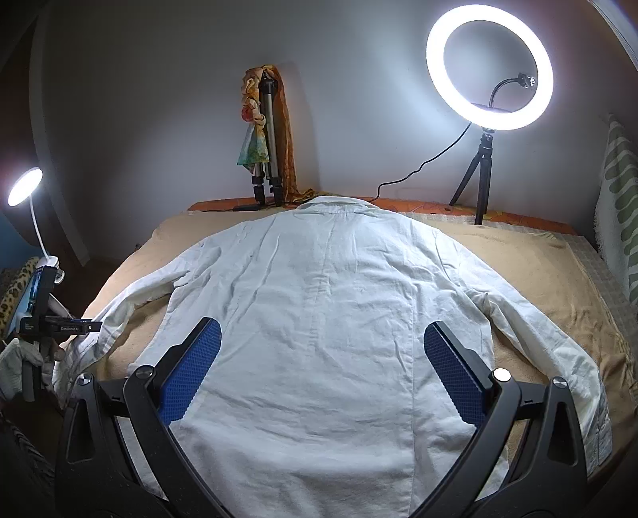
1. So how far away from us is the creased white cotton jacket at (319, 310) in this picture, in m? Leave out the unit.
0.31
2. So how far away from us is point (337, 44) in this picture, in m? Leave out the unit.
0.37
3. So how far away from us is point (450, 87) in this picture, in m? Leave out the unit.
0.33
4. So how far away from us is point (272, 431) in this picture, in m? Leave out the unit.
0.19
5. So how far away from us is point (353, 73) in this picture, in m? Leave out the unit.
0.41
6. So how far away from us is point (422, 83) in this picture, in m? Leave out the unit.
0.39
